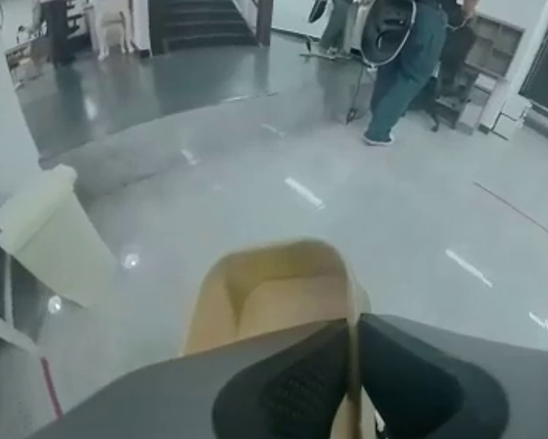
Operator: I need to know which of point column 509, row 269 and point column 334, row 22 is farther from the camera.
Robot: Point column 334, row 22.
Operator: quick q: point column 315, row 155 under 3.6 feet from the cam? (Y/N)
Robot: N.
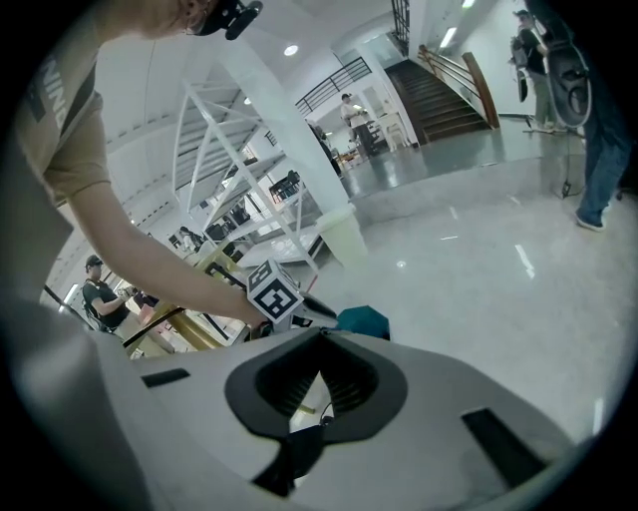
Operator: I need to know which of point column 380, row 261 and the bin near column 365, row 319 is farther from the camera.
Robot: Point column 380, row 261.
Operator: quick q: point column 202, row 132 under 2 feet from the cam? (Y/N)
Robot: N.
